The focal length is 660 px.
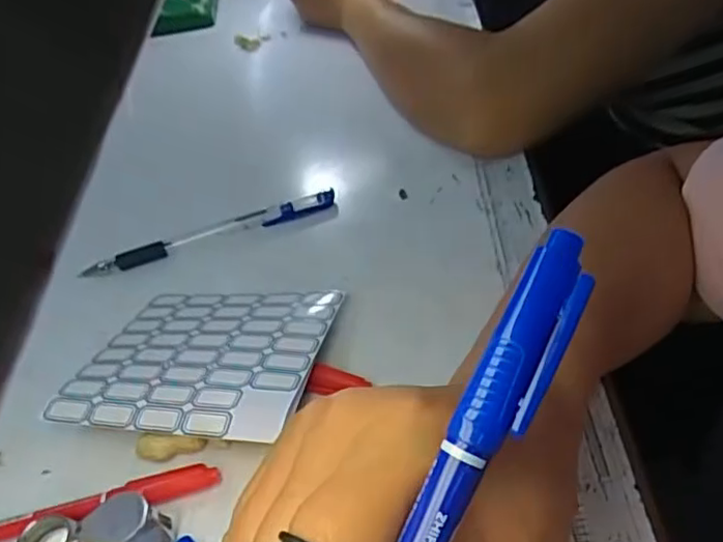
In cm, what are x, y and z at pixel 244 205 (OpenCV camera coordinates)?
(-13.7, -7.4, 81.5)

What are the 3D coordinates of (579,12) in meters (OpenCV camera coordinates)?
(0.142, -0.165, 0.449)

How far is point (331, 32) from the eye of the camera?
64.3cm

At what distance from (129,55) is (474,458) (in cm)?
63.2

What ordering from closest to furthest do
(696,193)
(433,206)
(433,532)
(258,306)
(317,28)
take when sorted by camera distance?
(433,532) < (696,193) < (258,306) < (433,206) < (317,28)

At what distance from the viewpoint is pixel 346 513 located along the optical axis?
0.128 m

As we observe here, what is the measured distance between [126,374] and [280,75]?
0.420 meters

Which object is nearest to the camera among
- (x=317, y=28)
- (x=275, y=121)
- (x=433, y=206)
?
(x=433, y=206)

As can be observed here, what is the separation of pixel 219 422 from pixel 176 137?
0.530 m

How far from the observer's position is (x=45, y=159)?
72.3 cm

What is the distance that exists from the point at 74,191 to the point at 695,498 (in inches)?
27.11

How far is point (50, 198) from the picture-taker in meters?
0.750

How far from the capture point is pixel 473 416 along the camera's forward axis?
0.128 m

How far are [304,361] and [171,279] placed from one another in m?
0.128

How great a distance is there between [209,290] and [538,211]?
0.658ft

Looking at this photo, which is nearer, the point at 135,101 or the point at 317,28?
the point at 317,28

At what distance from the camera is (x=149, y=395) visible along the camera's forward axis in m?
0.309

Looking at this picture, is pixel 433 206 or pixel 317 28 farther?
pixel 317 28

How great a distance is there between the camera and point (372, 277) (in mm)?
391

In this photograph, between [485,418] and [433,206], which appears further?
[433,206]

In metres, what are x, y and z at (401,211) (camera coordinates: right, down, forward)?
(0.026, -0.036, 0.430)

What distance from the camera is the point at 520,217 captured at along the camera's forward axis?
403 millimetres

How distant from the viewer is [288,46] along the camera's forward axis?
2.131 ft
